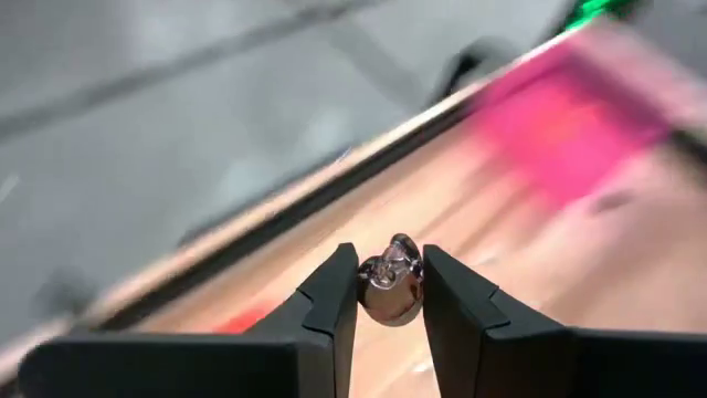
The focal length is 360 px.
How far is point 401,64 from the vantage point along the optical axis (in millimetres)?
1940

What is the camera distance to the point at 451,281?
7.9 centimetres

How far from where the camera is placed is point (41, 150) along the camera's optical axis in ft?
4.443

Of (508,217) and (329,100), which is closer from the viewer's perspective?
(508,217)

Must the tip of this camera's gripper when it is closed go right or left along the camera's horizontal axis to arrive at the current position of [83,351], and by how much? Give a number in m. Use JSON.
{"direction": "left", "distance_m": 0.036}

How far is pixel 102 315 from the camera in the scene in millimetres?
315

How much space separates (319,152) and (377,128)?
30.7 centimetres

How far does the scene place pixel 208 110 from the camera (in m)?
1.582

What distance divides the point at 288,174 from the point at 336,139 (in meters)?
0.281

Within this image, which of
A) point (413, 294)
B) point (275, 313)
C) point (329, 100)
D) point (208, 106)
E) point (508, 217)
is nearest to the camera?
point (275, 313)

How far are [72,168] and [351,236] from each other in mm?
1421

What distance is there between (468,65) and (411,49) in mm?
1616

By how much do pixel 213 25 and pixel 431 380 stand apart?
2081mm

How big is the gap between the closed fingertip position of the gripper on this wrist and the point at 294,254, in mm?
290

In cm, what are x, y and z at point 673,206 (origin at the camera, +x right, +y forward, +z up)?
(44.7, 49.8, -0.6)

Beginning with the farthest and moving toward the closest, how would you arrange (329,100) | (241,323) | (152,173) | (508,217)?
1. (329,100)
2. (152,173)
3. (508,217)
4. (241,323)

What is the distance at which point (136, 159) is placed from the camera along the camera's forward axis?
1.395 metres

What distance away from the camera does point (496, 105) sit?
550 mm

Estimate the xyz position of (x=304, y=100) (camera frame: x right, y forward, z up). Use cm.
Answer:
(-24.4, 170.0, 48.4)

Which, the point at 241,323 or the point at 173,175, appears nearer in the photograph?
the point at 241,323

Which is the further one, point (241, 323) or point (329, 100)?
point (329, 100)

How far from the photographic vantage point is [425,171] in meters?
0.470

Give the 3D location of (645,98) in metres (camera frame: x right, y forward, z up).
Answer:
(0.438, 0.535, 0.156)

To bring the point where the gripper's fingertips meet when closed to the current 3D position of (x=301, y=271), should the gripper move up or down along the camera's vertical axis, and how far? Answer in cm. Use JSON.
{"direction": "down", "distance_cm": 5.4}

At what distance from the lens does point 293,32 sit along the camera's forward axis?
1960 mm

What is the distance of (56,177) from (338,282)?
1653 millimetres

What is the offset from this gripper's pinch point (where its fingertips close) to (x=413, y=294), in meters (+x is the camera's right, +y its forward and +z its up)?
(0.005, -0.015, -0.005)
